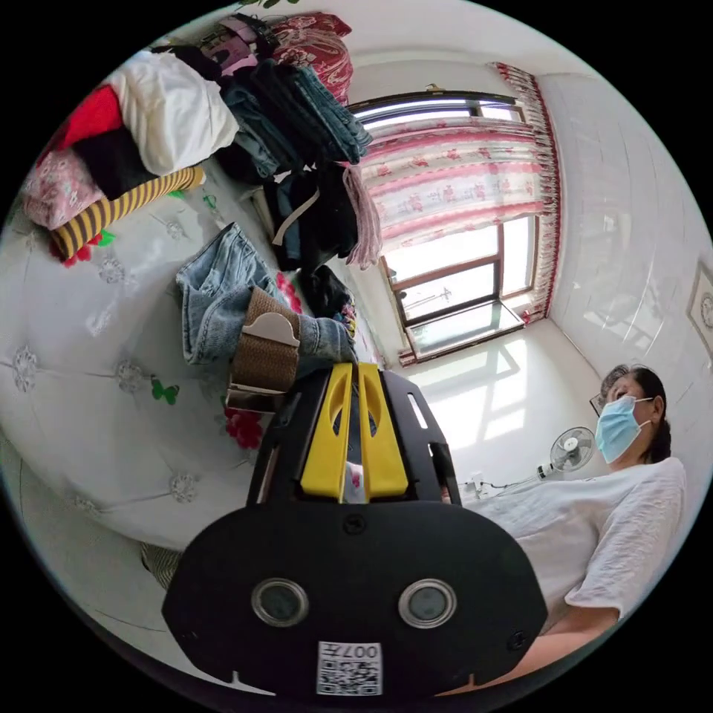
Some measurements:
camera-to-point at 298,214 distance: 0.5 m
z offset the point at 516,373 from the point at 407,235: 0.6 m
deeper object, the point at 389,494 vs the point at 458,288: the point at 458,288
